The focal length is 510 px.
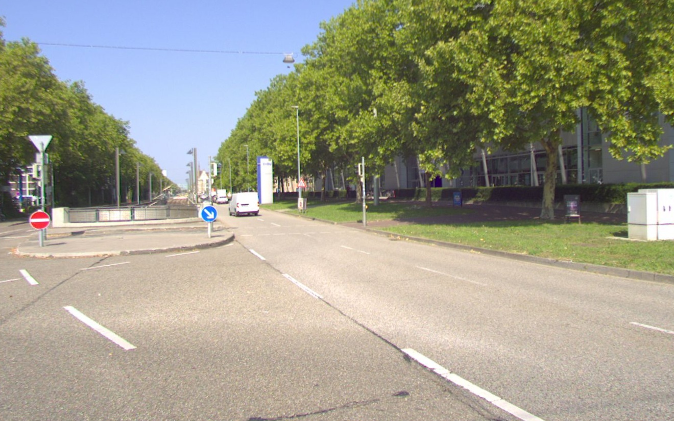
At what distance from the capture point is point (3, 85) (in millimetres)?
38889

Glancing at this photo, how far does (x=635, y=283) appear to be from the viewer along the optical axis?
369 inches

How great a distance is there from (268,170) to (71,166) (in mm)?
36414

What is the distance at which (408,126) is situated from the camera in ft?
78.9

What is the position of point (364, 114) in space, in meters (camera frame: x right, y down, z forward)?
(1.75, -5.78, 31.26)

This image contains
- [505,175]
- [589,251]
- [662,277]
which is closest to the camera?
[662,277]

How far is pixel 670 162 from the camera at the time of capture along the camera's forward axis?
37070mm

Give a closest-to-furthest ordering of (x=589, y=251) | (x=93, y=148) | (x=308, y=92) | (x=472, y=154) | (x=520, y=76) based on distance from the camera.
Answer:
1. (x=589, y=251)
2. (x=520, y=76)
3. (x=472, y=154)
4. (x=308, y=92)
5. (x=93, y=148)

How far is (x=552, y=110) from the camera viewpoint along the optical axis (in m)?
18.0

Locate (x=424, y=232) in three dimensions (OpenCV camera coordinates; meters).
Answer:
(3.64, 0.89, 21.02)

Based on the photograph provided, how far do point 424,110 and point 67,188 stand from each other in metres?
71.4

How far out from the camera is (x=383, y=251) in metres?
16.0

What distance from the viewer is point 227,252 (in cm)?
1682

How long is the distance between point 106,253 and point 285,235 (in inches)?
362

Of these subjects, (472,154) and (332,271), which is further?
(472,154)

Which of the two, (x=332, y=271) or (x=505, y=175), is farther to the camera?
(x=505, y=175)

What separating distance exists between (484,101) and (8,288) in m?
14.6

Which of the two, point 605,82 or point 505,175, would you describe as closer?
point 605,82

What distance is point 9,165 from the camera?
5361 centimetres

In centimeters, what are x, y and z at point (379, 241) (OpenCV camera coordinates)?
(166, 116, 1995)

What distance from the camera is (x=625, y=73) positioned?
53.0 feet

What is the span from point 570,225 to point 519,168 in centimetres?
3771

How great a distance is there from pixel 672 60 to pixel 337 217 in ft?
75.5
